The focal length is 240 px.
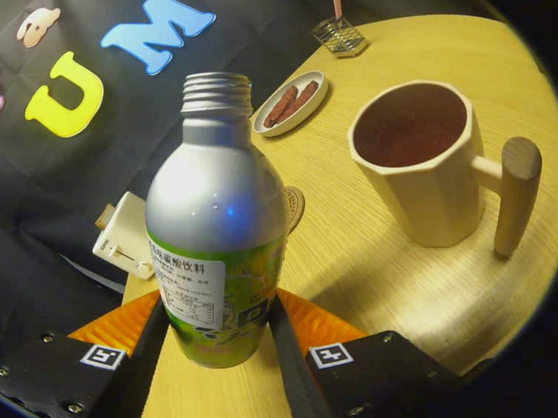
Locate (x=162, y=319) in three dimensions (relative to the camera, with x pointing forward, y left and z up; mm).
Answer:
(113, 61, -74)

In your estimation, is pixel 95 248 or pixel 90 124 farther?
pixel 90 124

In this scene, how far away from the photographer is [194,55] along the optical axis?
1.871ft

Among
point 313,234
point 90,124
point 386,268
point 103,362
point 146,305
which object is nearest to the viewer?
point 103,362

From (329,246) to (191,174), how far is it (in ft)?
0.728

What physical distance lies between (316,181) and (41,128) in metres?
0.854

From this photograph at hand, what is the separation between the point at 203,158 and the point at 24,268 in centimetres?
99.2

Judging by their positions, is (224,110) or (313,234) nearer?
(224,110)

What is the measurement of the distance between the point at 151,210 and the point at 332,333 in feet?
0.341

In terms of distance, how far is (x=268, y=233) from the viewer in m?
0.091

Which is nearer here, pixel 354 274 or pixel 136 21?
pixel 354 274

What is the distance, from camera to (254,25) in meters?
0.581

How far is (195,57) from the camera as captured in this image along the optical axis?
22.66 inches

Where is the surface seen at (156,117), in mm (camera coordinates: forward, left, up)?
(619, 357, 322)

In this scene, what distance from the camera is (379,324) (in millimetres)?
176

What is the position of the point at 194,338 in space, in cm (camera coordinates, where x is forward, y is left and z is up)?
(11.1, 4.1, -8.3)

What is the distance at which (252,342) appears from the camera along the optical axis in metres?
0.131

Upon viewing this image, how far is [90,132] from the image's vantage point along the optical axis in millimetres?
551

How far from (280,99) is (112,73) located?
1.722 ft

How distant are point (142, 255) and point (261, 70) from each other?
28.17 inches

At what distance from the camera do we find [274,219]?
0.302 ft

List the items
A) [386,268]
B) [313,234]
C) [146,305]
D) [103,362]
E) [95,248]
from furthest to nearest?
1. [95,248]
2. [313,234]
3. [386,268]
4. [146,305]
5. [103,362]

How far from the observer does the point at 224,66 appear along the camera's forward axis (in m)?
0.622
